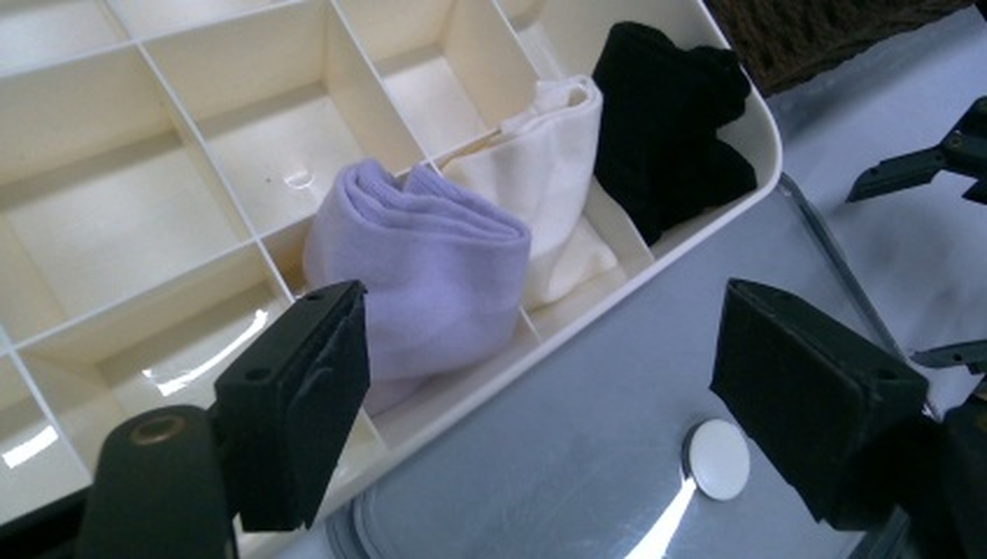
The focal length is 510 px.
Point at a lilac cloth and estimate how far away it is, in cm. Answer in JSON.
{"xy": [434, 248], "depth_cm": 14.5}
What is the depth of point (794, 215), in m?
0.293
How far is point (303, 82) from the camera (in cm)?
19.8
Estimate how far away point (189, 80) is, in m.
0.161
